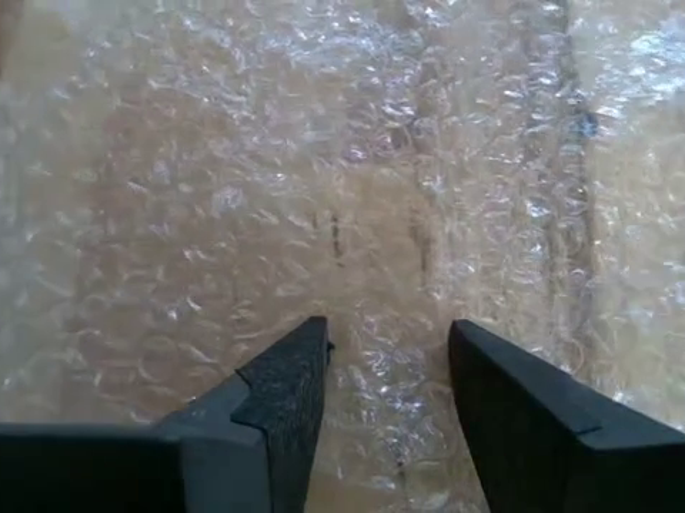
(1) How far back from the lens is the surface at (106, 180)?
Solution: 119 millimeters
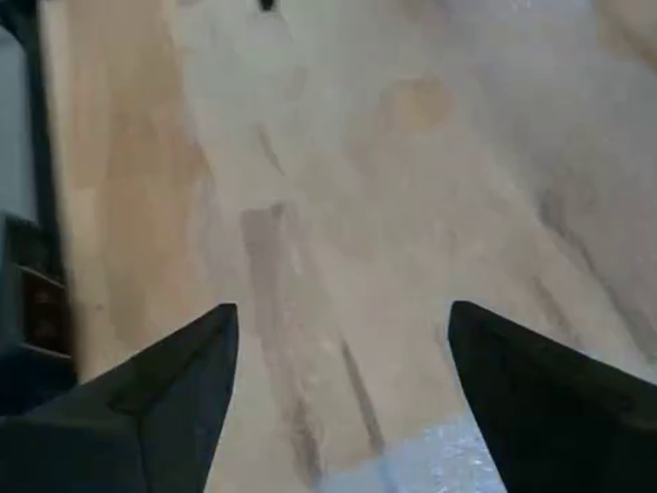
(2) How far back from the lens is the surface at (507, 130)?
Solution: 285 millimeters
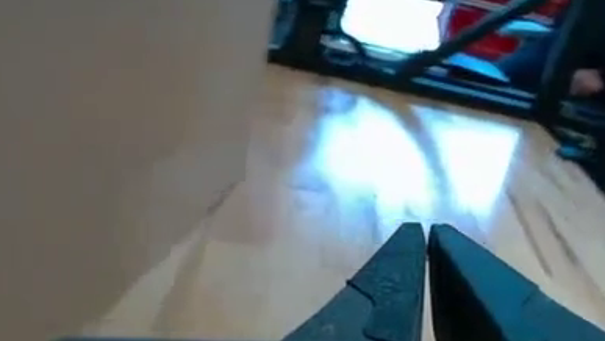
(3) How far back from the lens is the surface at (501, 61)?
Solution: 739 millimeters
